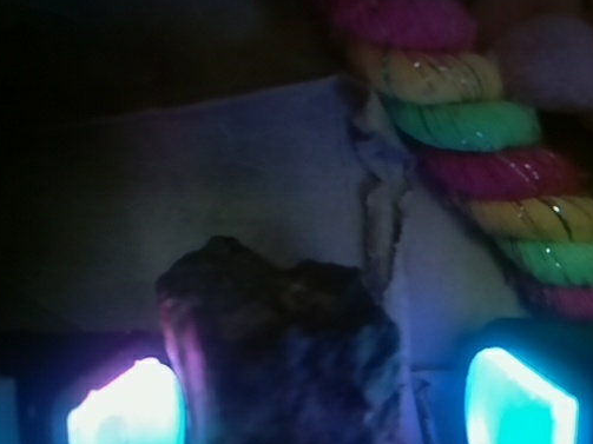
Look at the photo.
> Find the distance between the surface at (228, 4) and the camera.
approx. 5.9 centimeters
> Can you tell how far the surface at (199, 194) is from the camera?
approx. 6.7 centimeters
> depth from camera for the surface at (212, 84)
approx. 6.5 centimeters
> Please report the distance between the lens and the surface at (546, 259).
approx. 6.1 centimeters
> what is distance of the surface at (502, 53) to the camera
approx. 6.0 centimeters
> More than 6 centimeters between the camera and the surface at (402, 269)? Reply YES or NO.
YES
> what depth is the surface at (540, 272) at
approx. 6.2 centimeters
